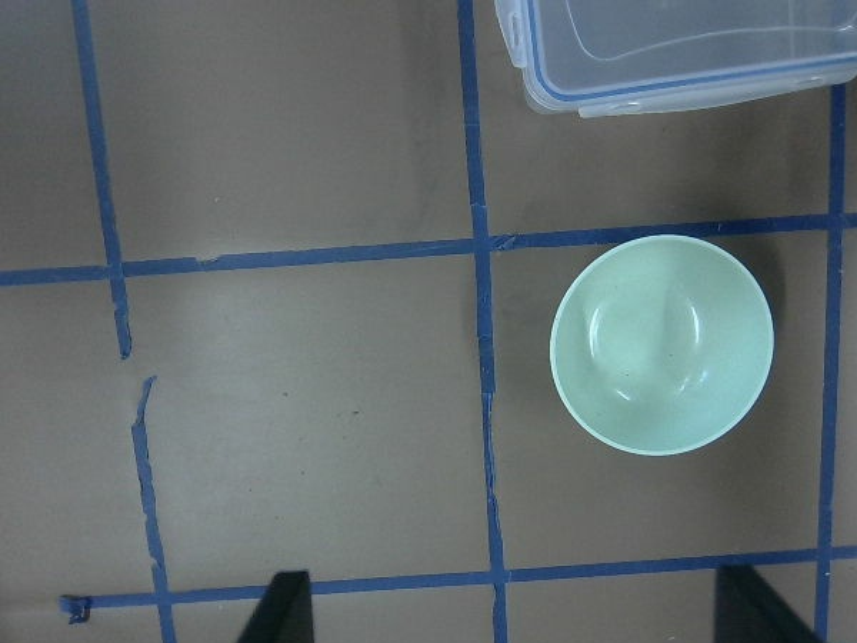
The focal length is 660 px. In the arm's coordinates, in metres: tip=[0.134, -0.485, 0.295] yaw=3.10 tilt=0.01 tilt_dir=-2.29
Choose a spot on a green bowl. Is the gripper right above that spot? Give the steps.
Green bowl: at (662, 343)
Going straight down, the gripper lands at: (475, 382)
Gap right in the image ≈ 0.126 m
Gap up in the image ≈ 0.025 m
Image right, in the arm's axes = (cos(yaw), sin(yaw)) = (cos(3.10), sin(3.10)) = (-0.999, 0.042)
Image up, in the arm's axes = (-sin(yaw), cos(yaw)) = (-0.042, -0.999)
Move = gap right × image right + gap up × image up = 0.126 × (-0.999, 0.042) + 0.025 × (-0.042, -0.999) = (-0.127, -0.020) m
Target = tip + move = (0.134, -0.485) + (-0.127, -0.020) = (0.007, -0.505) m
Distance to move = √((-0.127)² + (-0.020)²) = 0.129 m
Lined up (within 0.02 m)? 0.129 ≥ 0.02, so no
